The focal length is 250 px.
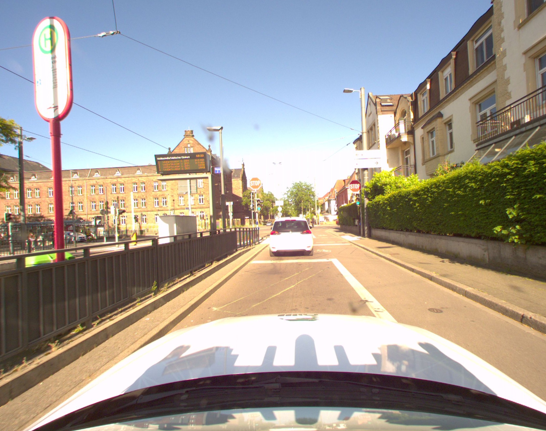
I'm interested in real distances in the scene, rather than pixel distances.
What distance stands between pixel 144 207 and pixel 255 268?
203 feet

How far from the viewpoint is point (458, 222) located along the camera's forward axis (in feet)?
22.3

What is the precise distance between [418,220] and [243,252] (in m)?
7.10

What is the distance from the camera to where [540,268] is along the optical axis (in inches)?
177

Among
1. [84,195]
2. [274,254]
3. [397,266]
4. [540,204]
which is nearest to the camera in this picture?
[540,204]

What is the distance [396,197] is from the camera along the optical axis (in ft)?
36.2

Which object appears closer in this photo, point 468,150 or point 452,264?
point 452,264

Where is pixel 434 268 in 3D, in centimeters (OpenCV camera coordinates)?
(427, 137, 629)

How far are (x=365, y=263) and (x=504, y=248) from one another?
3677 mm

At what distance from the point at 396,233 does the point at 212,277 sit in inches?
364

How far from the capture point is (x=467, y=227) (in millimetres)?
6482

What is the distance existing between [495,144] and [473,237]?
5778 mm

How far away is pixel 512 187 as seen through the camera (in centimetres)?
491

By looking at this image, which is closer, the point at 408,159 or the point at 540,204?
the point at 540,204

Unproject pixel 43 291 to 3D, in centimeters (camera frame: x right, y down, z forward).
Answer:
(-222, 74, 266)

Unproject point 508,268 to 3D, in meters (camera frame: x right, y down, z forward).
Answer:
(5.35, 1.18, 5.26)

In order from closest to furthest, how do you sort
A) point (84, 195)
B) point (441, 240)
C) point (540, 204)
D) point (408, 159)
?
point (540, 204)
point (441, 240)
point (408, 159)
point (84, 195)

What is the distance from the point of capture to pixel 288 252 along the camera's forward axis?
35.9 ft

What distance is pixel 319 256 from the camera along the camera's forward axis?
33.1 ft

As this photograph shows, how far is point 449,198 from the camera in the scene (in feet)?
23.4

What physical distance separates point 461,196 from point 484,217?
0.96m

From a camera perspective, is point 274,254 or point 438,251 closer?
point 438,251

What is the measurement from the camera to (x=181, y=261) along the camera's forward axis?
218 inches
